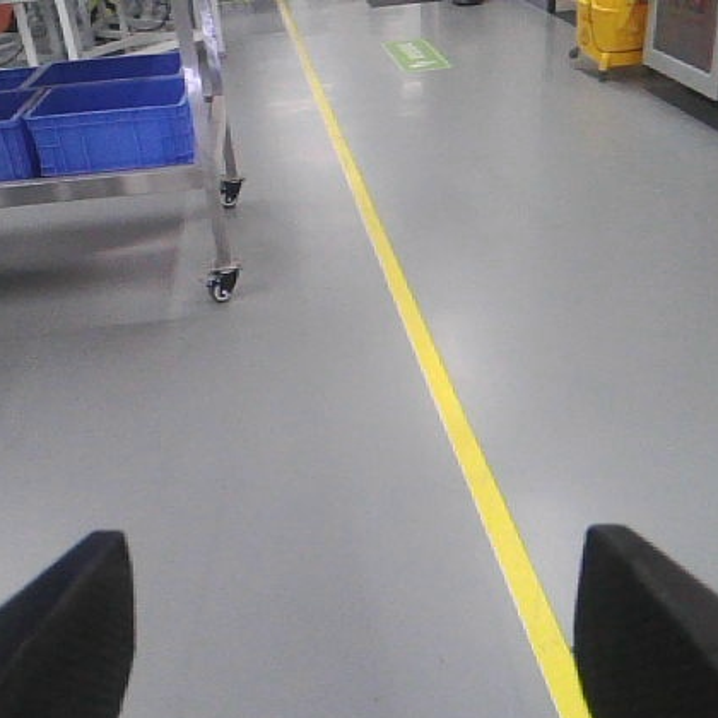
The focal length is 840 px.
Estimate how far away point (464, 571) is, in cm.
147.8
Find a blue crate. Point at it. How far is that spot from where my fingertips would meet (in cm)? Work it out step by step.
Where the fingertips would meet: pixel (362, 584), depth ≈ 12.0 cm
Blue crate: pixel (127, 123), depth ≈ 219.4 cm
Ahead = object depth − fingertip depth = 219.4 − 12.0 = 207.4 cm
Right of the fingertips ≈ -60.5 cm
Down from the fingertips ≈ -67.5 cm
Straight-line distance = √(ahead² + right² + down²) = √(207.4² + (-60.5)² + (-67.5)²) = 226.3 cm
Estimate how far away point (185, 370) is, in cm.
210.6
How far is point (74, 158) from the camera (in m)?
2.233
